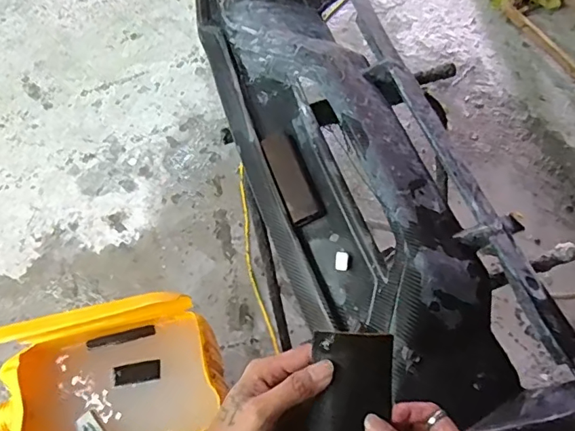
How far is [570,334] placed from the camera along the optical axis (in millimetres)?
676

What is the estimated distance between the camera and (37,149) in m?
1.821

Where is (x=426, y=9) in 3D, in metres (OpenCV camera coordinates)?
(0.611, -0.907, 2.170)

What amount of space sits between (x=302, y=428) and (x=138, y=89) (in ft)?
5.776

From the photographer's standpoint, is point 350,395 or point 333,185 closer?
point 350,395

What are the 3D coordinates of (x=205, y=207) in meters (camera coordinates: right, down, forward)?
(-0.281, -0.029, 1.696)

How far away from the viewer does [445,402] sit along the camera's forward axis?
2.018 feet

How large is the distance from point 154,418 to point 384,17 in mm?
1844

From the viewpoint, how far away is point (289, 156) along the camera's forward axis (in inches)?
29.21

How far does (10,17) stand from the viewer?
2.113 meters

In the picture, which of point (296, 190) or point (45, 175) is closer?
point (296, 190)

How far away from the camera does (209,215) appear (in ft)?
5.512

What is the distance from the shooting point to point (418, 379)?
0.621m

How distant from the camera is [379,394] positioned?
405 mm

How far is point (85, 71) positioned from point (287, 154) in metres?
1.534

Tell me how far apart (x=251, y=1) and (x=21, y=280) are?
1190mm

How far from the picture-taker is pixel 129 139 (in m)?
1.824

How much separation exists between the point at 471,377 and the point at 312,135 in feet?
1.355

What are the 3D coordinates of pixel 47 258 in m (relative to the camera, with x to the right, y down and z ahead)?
(-0.786, 0.141, 1.610)

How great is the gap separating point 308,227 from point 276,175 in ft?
0.308

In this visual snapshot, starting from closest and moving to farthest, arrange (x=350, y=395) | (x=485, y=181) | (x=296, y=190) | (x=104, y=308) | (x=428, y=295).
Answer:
(x=350, y=395), (x=428, y=295), (x=296, y=190), (x=104, y=308), (x=485, y=181)

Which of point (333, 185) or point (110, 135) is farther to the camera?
point (110, 135)

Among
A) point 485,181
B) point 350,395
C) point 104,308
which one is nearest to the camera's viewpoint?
point 350,395
